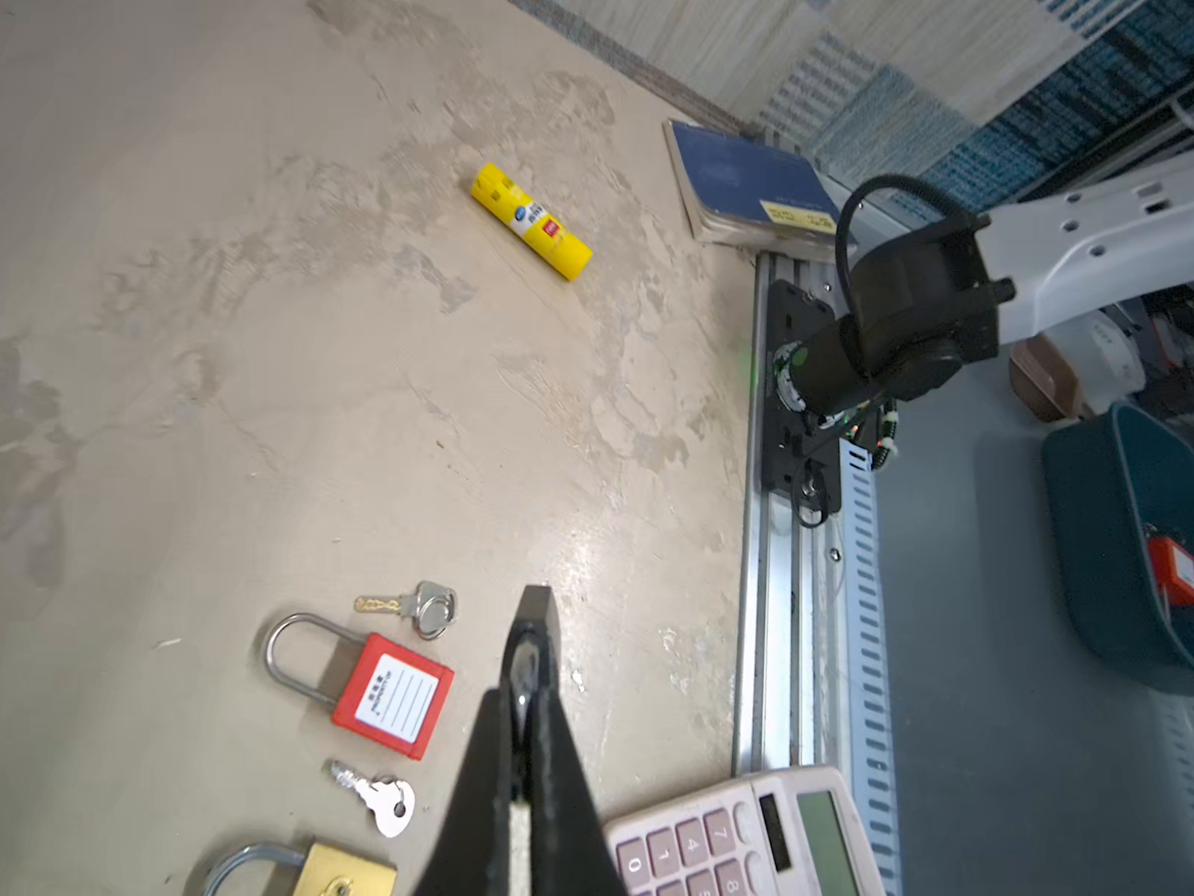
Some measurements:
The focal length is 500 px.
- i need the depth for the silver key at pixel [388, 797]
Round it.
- About 24 cm.
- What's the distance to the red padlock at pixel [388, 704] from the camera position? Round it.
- Approximately 23 cm.
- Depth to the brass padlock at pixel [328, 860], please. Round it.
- Roughly 21 cm.
